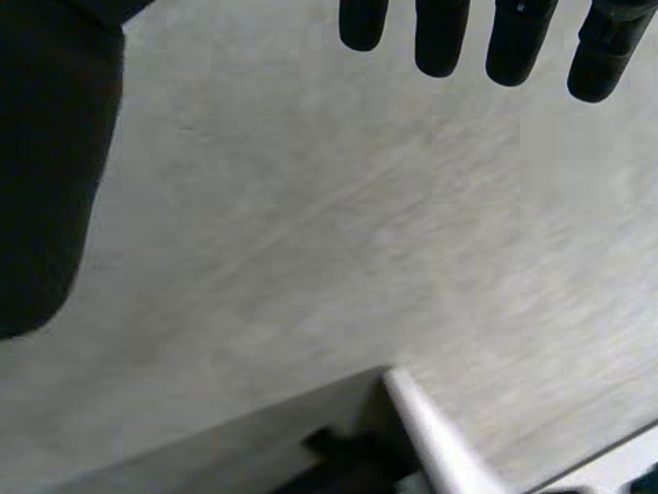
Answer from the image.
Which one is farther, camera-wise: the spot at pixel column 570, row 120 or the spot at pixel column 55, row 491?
The spot at pixel column 55, row 491.
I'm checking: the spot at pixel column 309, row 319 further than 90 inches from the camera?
No.
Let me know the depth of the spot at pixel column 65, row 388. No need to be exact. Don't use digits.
Thirty-six inches.
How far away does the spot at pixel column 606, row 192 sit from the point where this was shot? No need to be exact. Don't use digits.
Thirty-nine inches.
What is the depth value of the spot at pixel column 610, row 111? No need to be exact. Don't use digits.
Thirty-five inches.
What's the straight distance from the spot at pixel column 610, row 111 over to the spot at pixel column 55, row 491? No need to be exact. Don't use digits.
Forty-nine inches.
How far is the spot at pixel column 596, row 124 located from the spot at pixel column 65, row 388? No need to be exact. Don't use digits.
Thirty-nine inches.
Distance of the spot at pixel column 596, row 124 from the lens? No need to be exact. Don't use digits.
Thirty-five inches.
